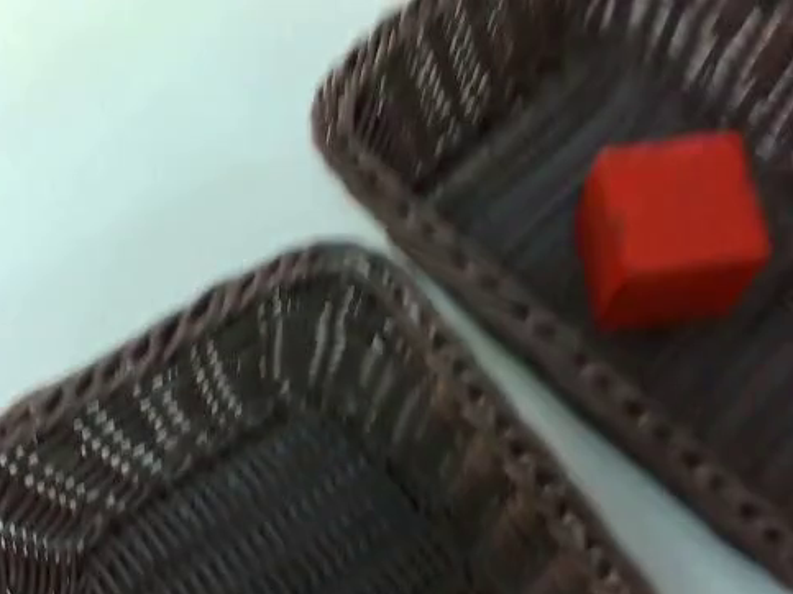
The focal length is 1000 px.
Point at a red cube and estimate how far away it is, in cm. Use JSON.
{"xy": [672, 237], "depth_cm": 34.8}
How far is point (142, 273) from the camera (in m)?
0.424
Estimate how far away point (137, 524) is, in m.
0.374
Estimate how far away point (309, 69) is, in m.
0.458
